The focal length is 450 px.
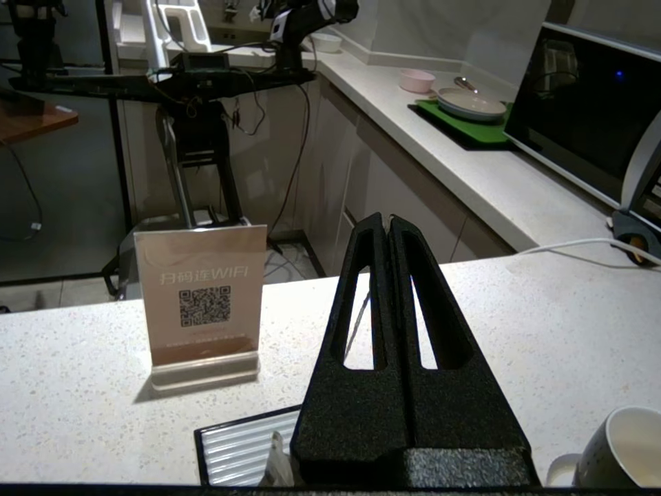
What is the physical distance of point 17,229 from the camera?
1.683 meters

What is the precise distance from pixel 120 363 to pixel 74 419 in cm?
6.3

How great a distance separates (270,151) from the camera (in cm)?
179.0

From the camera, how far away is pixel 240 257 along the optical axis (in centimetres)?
38.6

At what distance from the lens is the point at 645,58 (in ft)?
2.437

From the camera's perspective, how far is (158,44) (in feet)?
3.985

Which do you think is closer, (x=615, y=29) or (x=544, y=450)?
(x=544, y=450)

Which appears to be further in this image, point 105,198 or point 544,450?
point 105,198

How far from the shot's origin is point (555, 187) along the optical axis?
931 mm

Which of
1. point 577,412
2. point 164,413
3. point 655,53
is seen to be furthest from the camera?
point 655,53

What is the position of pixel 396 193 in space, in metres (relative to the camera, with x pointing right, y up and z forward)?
(0.181, 0.145, 1.211)

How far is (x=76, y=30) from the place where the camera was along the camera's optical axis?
1371mm

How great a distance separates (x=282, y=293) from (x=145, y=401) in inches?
7.73

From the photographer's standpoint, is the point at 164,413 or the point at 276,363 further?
the point at 276,363

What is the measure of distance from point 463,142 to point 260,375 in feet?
2.748

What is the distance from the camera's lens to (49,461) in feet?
1.137

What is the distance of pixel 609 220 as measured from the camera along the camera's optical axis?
32.58 inches

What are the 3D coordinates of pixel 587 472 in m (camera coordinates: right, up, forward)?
(0.198, -0.173, 0.333)

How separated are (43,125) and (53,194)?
0.798 meters

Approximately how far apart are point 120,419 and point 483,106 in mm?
1136

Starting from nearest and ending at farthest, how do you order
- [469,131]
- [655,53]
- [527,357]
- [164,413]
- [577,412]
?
[164,413]
[577,412]
[527,357]
[655,53]
[469,131]

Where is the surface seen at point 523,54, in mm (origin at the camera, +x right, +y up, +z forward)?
(630, 631, 1441)

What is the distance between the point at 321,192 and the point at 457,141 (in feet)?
2.526
